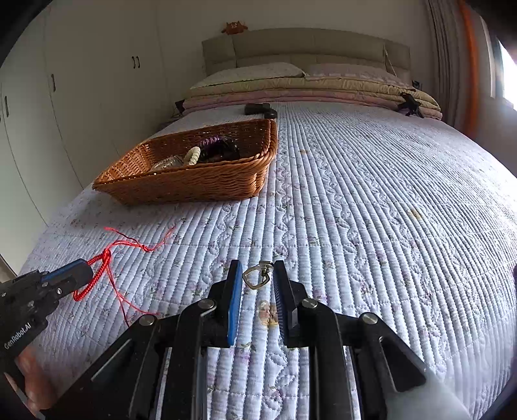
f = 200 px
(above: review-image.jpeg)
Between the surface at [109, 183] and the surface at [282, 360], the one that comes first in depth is the surface at [282, 360].
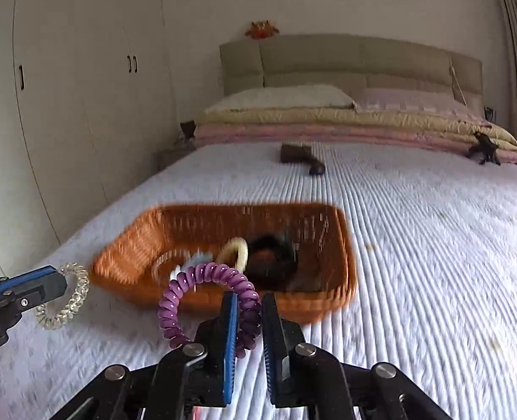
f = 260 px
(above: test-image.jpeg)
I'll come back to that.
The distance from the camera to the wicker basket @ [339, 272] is 8.9 inches.
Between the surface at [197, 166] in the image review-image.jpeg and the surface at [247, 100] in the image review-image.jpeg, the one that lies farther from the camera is the surface at [247, 100] in the image review-image.jpeg.
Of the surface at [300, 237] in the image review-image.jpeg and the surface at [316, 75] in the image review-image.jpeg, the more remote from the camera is the surface at [316, 75] in the image review-image.jpeg.
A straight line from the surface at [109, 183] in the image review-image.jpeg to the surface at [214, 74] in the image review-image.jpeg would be 48.7 inches long.
